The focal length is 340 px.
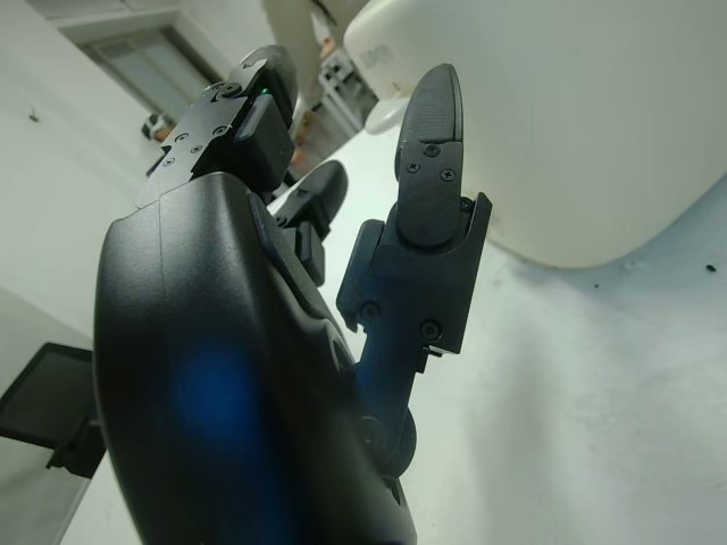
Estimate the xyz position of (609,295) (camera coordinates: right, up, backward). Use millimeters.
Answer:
(121, -15, -160)

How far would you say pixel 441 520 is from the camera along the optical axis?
148 millimetres

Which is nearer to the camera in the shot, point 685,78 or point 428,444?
point 685,78

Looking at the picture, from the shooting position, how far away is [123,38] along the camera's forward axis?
9.355ft

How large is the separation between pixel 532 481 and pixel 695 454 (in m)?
0.056

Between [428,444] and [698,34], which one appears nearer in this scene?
[698,34]

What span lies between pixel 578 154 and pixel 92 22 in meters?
3.572

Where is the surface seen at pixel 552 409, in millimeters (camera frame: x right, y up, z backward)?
(86, -64, -147)

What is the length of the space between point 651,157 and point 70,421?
1239mm

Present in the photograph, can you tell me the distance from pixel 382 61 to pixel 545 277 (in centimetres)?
14.0

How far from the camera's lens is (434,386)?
0.192m

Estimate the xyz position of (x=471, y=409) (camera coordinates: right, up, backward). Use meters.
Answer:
(0.059, -0.073, -0.170)

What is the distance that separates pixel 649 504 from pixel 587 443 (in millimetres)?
26

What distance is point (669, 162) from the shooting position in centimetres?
13.9

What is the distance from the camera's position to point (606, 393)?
0.137 m

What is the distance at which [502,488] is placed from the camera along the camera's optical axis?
0.461ft

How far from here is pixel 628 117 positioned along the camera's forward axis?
127 millimetres

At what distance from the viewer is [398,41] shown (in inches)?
5.00

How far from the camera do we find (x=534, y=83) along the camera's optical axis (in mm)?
119

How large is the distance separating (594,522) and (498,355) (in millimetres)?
76
